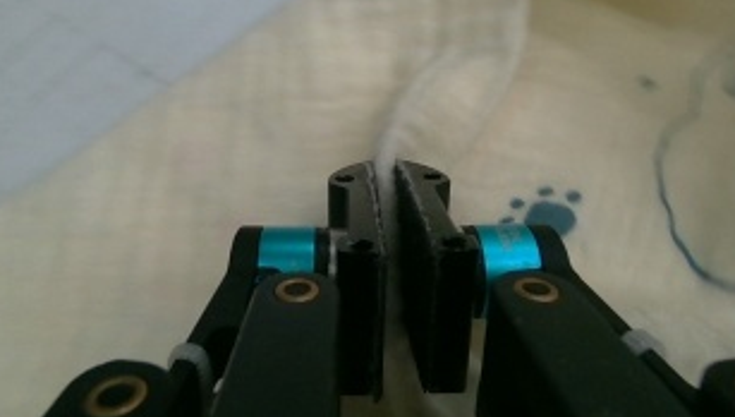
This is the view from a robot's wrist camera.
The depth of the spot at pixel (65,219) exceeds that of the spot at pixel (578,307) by 53 mm.
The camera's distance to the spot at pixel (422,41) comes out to 123 mm.
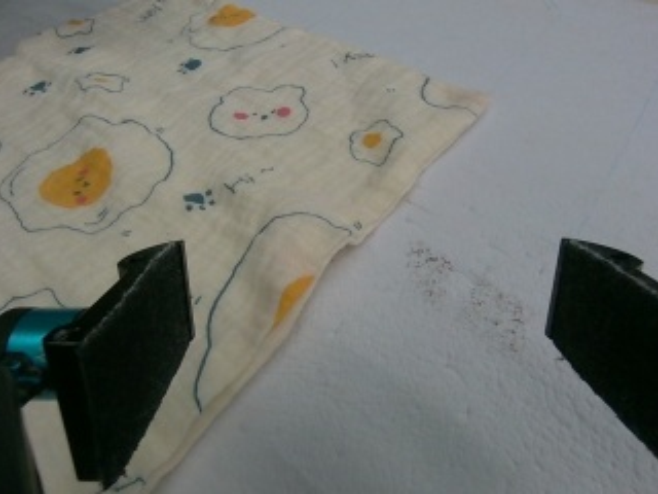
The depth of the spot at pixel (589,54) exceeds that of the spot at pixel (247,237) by 85 mm.
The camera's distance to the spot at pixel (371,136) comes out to 222 mm.
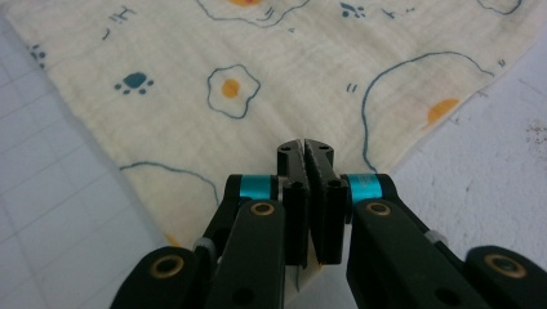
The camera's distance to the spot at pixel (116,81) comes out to 137 mm.
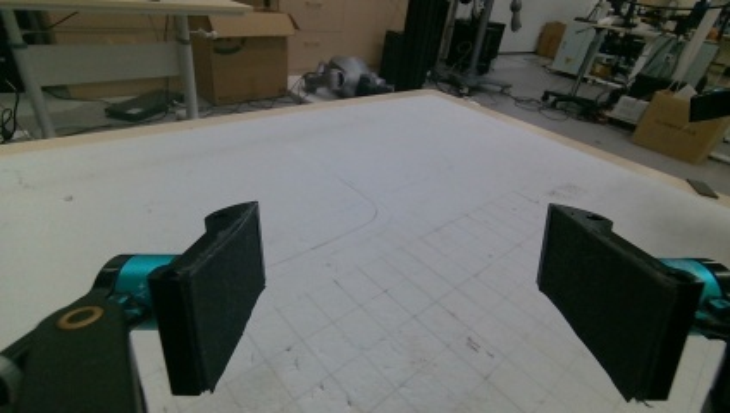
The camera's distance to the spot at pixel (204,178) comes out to 308 mm.
